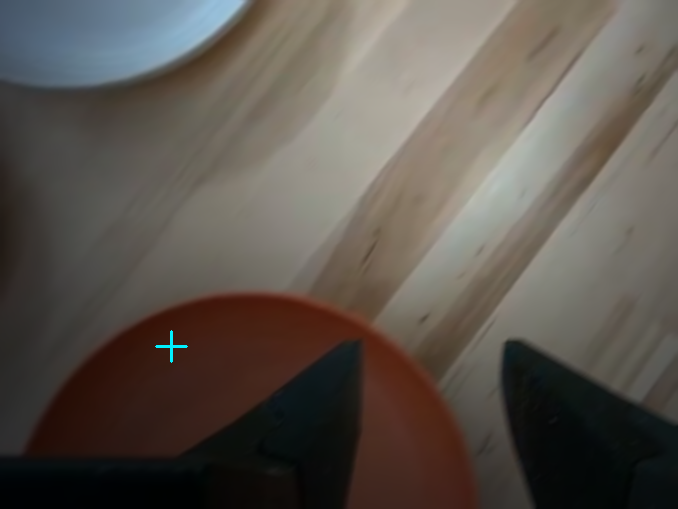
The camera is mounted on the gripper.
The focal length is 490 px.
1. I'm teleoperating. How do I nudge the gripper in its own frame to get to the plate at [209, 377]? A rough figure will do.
10 cm to the left, then 7 cm down, then 11 cm forward
